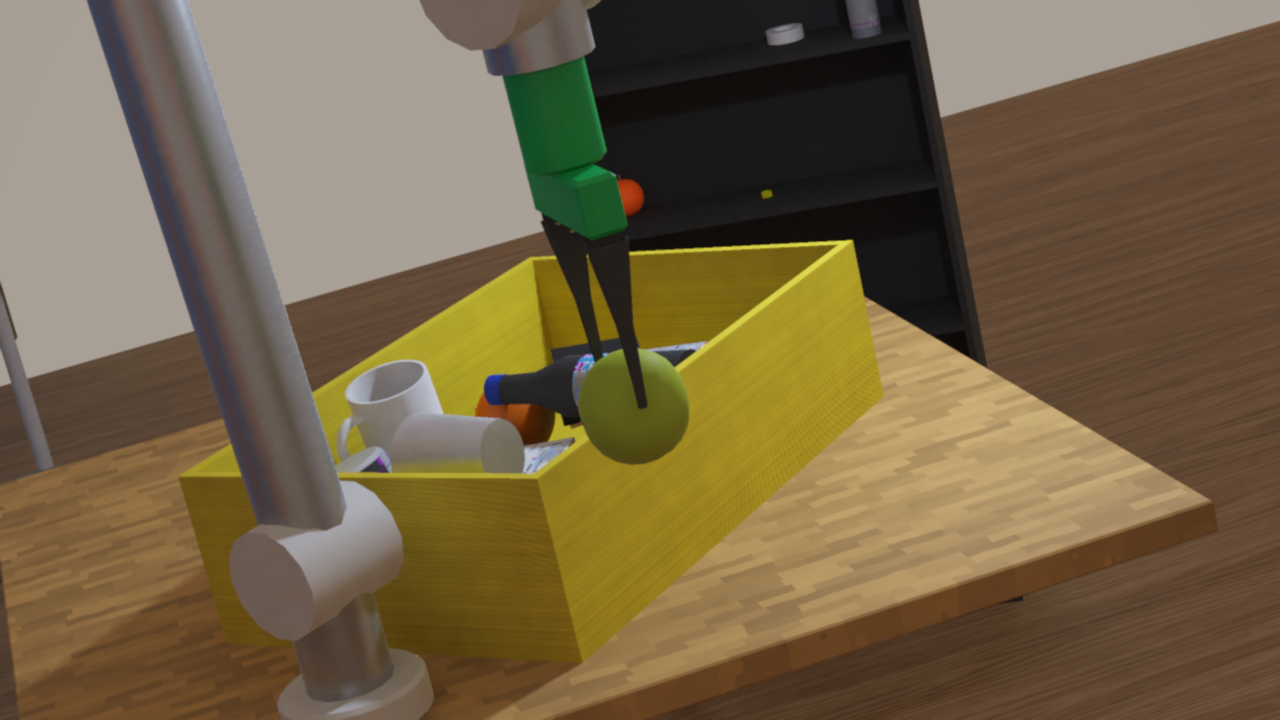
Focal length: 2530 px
range offset the surface at (887, 694) behind the surface at (951, 479)	1.58 m
closer to viewer the surface at (614, 124) vs the surface at (306, 634)	the surface at (306, 634)
the surface at (792, 275) z-depth	2.60 m
the cup @ (456, 445) distance to camera	2.23 m
